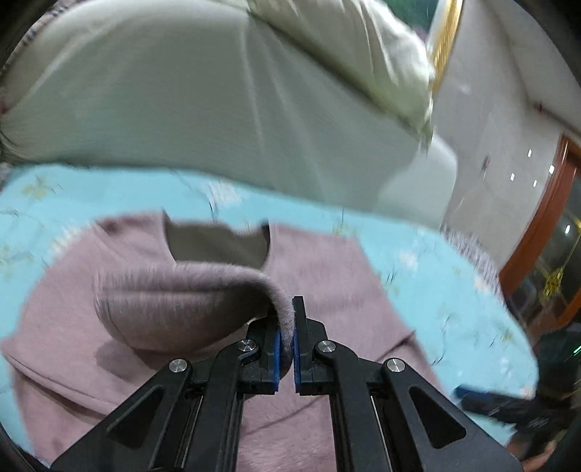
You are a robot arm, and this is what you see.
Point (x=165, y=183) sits 29.2 cm from the camera.
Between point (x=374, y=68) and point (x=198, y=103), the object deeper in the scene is point (x=374, y=68).
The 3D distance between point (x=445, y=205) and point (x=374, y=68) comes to 55.5 cm.
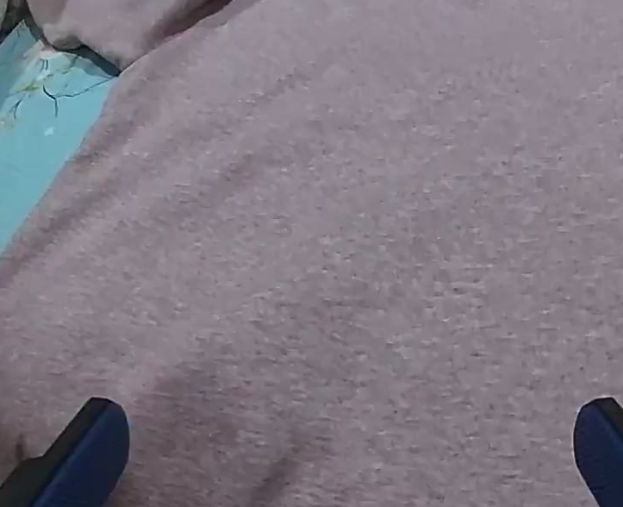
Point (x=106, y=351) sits 26.3 cm from the camera.
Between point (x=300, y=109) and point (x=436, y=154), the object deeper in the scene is point (x=300, y=109).
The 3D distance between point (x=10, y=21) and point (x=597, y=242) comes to 79.8 cm.
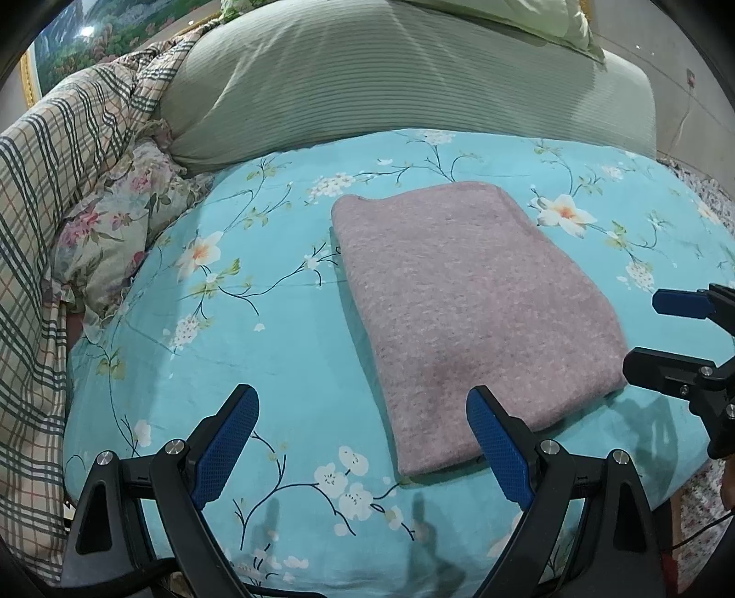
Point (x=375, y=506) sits 16.0 cm from the camera.
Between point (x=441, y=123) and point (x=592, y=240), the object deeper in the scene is point (x=441, y=123).
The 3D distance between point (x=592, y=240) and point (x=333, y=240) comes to 35.7 cm.
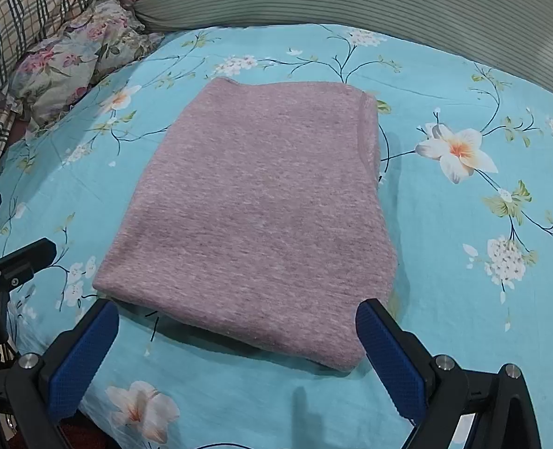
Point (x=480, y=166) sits 26.3 cm from the camera.
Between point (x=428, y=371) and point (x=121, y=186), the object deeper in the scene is point (x=121, y=186).
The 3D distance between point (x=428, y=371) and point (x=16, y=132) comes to 78.5 cm.
